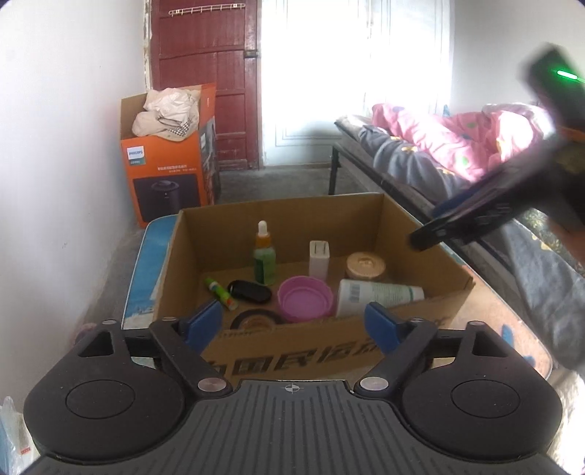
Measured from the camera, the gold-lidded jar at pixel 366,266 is 14.0 inches away.
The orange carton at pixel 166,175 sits 46.9 inches from the camera.
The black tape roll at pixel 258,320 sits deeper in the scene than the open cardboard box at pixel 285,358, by 3.8 inches.
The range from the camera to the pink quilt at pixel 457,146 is 29.6 inches.
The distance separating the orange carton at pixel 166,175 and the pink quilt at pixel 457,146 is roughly 48.4 inches.
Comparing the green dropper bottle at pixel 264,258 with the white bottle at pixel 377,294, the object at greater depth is the green dropper bottle.
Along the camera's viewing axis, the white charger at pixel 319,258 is 14.4 inches out.
